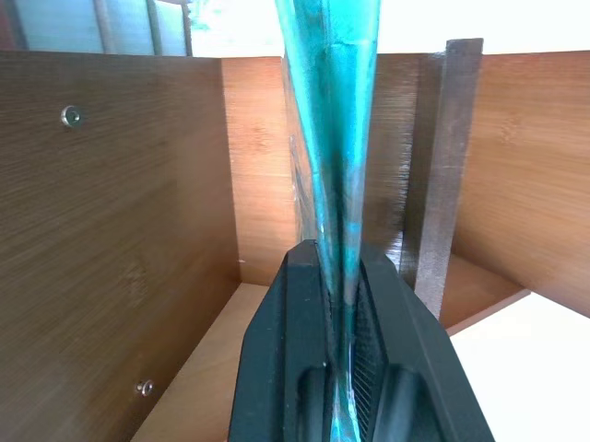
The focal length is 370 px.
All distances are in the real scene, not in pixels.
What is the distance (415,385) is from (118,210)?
7.71 inches

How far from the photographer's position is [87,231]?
186mm

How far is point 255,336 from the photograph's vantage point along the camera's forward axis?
0.065 metres

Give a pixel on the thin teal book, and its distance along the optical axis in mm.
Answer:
(331,138), 68 mm

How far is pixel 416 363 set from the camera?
0.062 m

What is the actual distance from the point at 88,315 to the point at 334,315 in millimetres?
172

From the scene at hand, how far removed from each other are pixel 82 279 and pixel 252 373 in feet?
0.536

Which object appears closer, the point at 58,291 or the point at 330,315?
the point at 330,315

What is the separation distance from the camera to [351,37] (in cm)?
6.4

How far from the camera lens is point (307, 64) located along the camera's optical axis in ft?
0.220

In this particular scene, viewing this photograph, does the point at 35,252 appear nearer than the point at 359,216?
No

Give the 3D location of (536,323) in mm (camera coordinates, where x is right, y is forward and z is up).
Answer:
(229, 341, -97)

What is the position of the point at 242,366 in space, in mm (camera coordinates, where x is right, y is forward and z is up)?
(-9, 62, -24)

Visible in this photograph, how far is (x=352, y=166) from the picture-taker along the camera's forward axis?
6.6 cm

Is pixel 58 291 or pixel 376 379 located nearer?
pixel 376 379

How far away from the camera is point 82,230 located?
18.3cm

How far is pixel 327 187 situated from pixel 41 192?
0.144 m

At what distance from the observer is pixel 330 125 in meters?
0.068
